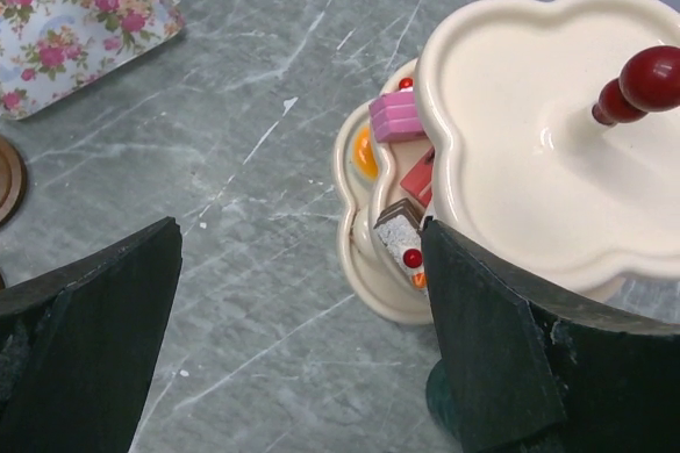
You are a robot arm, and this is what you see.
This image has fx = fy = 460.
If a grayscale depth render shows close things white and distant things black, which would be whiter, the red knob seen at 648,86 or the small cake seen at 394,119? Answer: the red knob
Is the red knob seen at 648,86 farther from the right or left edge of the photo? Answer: left
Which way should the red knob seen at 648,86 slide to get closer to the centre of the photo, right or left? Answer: left
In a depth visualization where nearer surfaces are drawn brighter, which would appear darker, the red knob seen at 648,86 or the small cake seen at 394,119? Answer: the small cake
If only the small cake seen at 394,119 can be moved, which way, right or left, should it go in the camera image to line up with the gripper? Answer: left
